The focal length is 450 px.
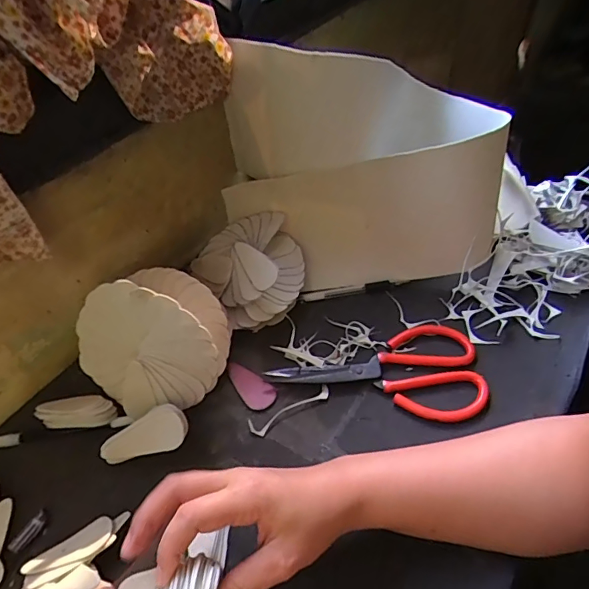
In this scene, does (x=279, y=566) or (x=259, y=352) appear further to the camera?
(x=259, y=352)

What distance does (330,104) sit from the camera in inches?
21.94

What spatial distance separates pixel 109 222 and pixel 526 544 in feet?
1.536

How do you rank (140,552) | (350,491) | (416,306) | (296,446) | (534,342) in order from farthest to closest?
1. (416,306)
2. (534,342)
3. (296,446)
4. (350,491)
5. (140,552)

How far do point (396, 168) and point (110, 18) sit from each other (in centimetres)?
29.4

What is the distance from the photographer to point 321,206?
1.747 feet

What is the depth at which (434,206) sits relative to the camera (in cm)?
50.6

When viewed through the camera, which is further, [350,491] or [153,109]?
[153,109]

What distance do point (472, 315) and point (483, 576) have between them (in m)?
0.250

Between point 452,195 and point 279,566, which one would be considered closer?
point 279,566

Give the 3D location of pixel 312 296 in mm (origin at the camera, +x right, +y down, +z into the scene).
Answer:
(22, 3, 533)

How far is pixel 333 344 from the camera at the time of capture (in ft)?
1.576

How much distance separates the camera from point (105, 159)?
45.0 cm

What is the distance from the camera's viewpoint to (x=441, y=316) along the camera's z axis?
19.47 inches

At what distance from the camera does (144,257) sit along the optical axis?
0.533 m

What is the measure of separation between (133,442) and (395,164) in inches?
14.56

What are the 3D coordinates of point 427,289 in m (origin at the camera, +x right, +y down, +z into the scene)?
(0.153, -0.006, 0.521)

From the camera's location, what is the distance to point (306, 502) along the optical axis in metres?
0.288

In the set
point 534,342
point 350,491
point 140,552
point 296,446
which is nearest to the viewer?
point 140,552

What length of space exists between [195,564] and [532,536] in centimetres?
22.8

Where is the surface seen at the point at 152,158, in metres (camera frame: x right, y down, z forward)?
(-0.156, -0.149, 0.497)

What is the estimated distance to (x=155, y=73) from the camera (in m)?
0.452

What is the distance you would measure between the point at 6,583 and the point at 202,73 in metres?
0.516
